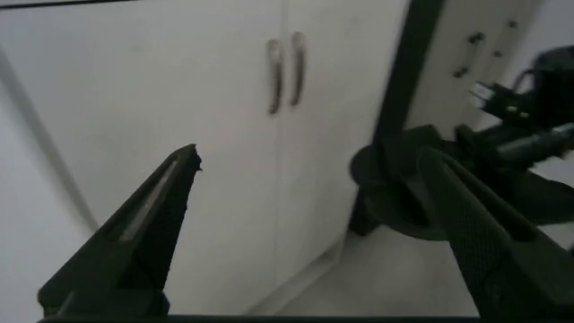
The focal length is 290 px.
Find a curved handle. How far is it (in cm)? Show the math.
Position in the image: (300, 44)
Opposite edges: (298, 103), (299, 32)
Apparent size = √((299 - 298)² + (103 - 32)²) = 71 px
Actual size ≈ 6.9 cm
Depth = focal length × actual size / apparent size = 290 × 6.9 / 71 = 28.2 cm
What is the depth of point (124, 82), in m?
0.188
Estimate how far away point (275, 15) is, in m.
0.248
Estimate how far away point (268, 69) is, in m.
0.269
